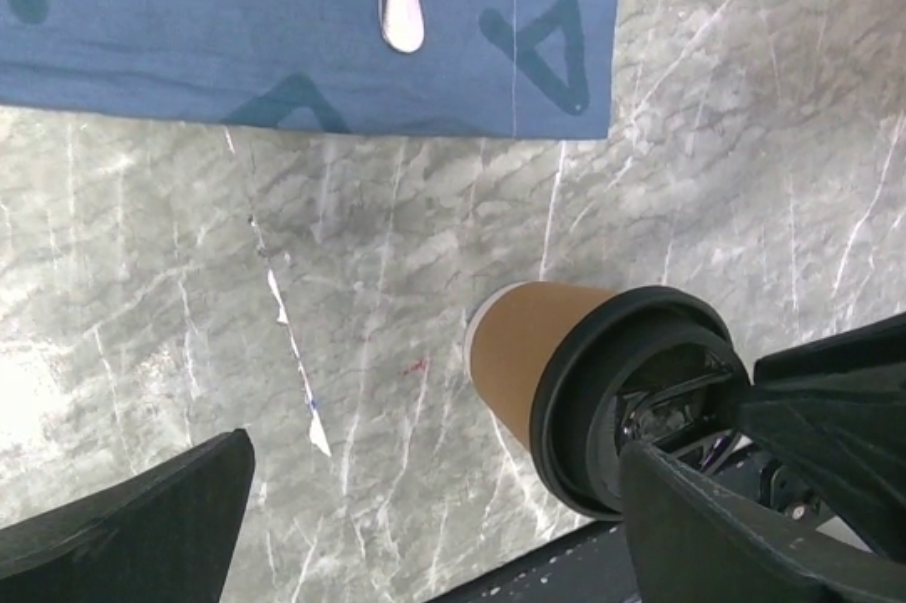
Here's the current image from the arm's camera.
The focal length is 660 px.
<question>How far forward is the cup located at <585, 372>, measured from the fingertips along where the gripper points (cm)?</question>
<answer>5.7</answer>
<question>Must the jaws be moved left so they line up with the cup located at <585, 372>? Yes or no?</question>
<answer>no</answer>
